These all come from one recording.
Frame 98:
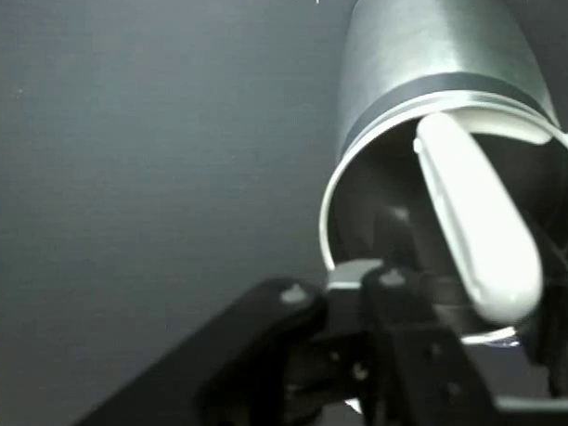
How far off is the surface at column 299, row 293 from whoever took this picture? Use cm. about 12.3 centimetres
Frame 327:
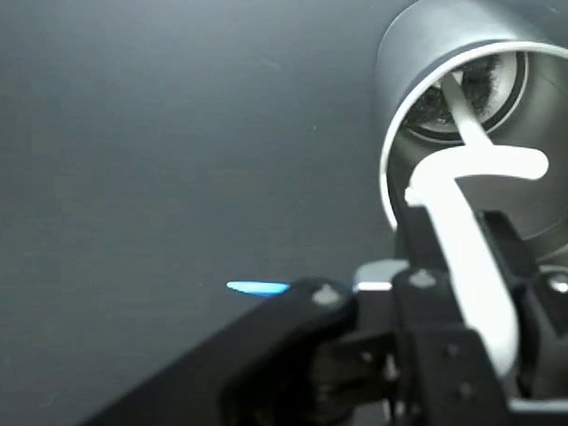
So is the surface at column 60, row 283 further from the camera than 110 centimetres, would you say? no
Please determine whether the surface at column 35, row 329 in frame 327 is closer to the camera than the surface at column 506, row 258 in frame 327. no
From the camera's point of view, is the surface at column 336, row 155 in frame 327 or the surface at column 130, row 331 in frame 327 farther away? the surface at column 130, row 331 in frame 327
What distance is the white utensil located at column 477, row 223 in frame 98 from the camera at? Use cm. about 15.0 centimetres
